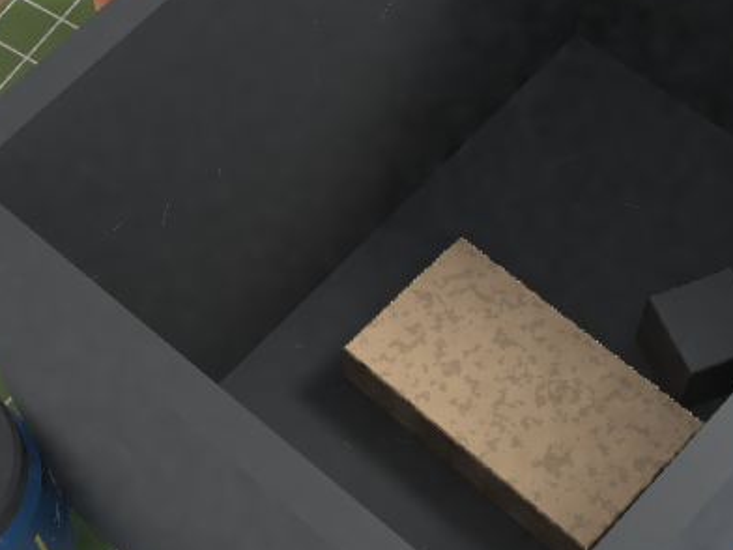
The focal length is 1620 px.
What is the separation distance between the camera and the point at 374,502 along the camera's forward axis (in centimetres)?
58.8

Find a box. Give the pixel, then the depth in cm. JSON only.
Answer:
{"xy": [518, 399], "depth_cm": 58.2}

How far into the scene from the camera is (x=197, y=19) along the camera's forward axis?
1.461 ft

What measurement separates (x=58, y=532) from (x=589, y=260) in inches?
9.14

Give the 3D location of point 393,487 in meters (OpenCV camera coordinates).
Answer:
(0.010, 0.078, 0.591)

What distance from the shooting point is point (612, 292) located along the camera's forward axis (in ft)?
2.065

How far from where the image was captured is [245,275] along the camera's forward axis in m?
0.573

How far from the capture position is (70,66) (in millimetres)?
418

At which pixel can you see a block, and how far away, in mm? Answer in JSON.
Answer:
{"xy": [704, 337], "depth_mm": 582}

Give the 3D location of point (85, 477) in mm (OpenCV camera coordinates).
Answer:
(-92, 66, 521)

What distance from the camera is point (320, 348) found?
2.032 ft

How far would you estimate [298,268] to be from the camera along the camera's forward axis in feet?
1.988

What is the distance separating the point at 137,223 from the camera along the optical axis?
48.7 centimetres
